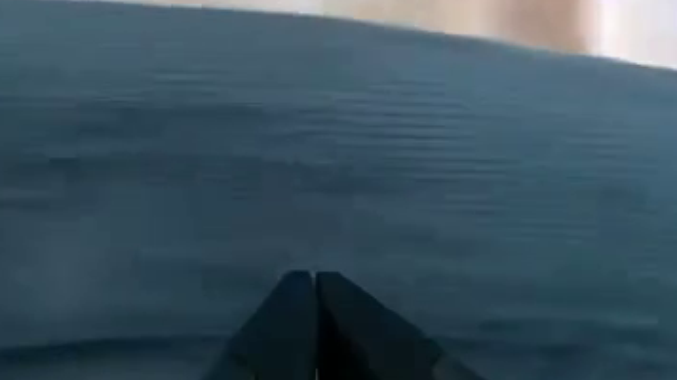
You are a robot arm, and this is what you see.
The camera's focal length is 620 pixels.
farther one between pixel (335,88) and pixel (658,35): pixel (658,35)
depth to pixel (402,323) (cm): 8.3
depth reading for pixel (347,133) (cm): 11.1
pixel (386,2) farther than pixel (272,160) by (cm): 9.4
direct distance pixel (402,323)–pixel (386,2) (cm): 14.6
